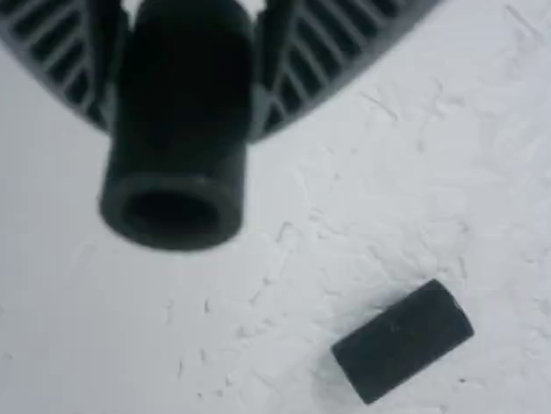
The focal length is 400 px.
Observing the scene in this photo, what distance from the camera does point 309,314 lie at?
0.711 feet

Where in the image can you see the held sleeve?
[172,201]

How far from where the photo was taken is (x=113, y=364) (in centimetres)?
22.6

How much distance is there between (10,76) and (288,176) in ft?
0.617

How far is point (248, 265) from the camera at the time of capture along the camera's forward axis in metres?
0.224

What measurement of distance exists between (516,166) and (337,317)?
123 millimetres

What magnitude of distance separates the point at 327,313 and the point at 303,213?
55mm

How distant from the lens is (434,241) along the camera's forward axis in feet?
0.698

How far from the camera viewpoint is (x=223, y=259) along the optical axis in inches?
8.90

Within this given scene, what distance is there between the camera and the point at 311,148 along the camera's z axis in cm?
22.6

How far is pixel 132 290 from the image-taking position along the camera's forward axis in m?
0.230

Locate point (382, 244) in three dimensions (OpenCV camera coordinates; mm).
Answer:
(58, 20, 216)

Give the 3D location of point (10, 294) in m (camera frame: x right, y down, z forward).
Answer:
(-0.157, 0.051, 0.235)

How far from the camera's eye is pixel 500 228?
20.9 cm

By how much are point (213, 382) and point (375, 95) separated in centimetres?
18.2
